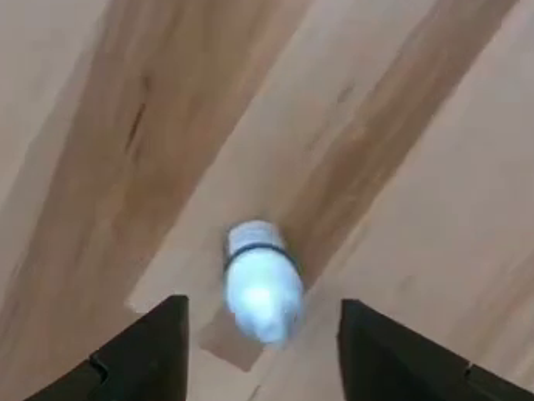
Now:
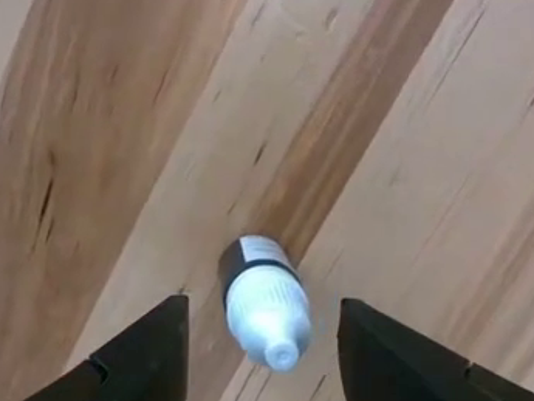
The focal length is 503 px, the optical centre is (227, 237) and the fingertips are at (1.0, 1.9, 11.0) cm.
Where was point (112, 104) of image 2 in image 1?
[206, 39]
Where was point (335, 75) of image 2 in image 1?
[418, 30]
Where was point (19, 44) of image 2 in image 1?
out of view
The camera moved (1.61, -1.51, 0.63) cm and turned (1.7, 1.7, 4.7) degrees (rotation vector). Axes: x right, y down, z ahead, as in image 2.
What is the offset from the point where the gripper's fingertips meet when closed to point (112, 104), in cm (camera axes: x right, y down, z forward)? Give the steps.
In image 1: (206, 39)
Lens distortion: small
Without the rotation = (206, 39) rotated by (-1.7, -1.7, -4.7) degrees = (176, 59)
Disparity in x = 176 - 112 = 64 px
Pixels from centre = 176 - 227 = -51 px
Depth = (focal length · move right - pixels from centre · move ahead) / disparity = (503 · 1.61 - (-51) · 0.63) / 64 = (809.83 - (-32.13)) / 64 = 841.96 / 64 = 13.2 cm
Right of the camera = (x - centre x) · depth / focal length = (112 - 227) · 13.2 / 503 = -3.0 cm
Down from the camera = (y - centre y) · depth / focal length = (104 - 237) · 13.2 / 503 = -3.5 cm
Offset = (right, down, depth) - fingertips = (-3.0, -3.5, 13.2) - (1.0, 1.9, 11.0) = (-4.0, -5.4, 2.2) cm
Is that point where the fingertips would close? no
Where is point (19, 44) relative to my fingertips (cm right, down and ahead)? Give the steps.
In image 1: out of view, so can't triangulate
Depth by eye ≈ 12.0 cm
Right of the camera = (x - centre x) · depth / focal length = (19 - 227) · 12.0 / 503 = -5.0 cm
Down from the camera = (y - centre y) · depth / focal length = (44 - 237) · 12.0 / 503 = -4.6 cm
Offset = (right, down, depth) - fingertips = (-5.0, -4.6, 12.0) - (1.0, 1.9, 11.0) = (-6.0, -6.5, 1.0) cm
Is that point where the fingertips would close? no
